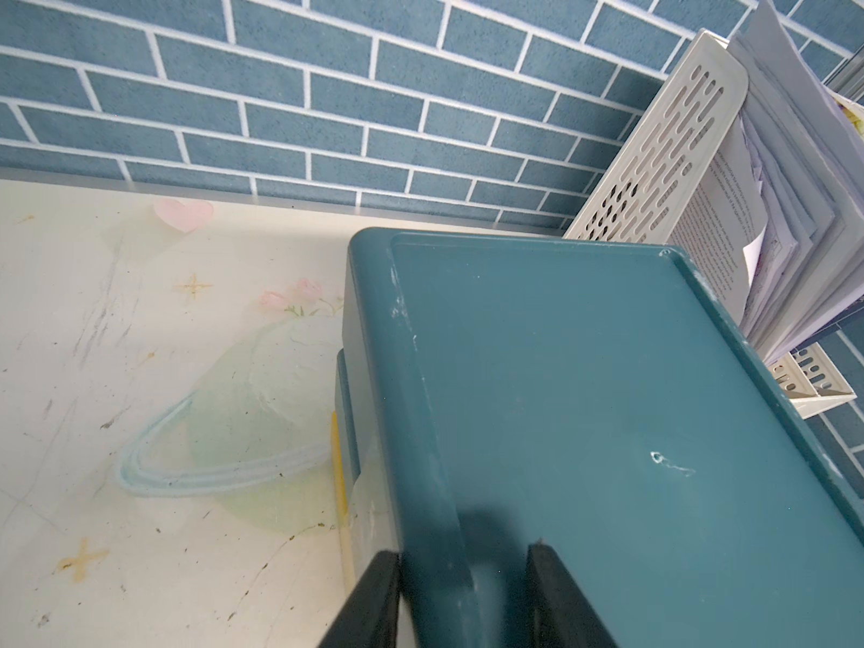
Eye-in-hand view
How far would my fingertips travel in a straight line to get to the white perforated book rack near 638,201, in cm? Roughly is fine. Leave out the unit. 39
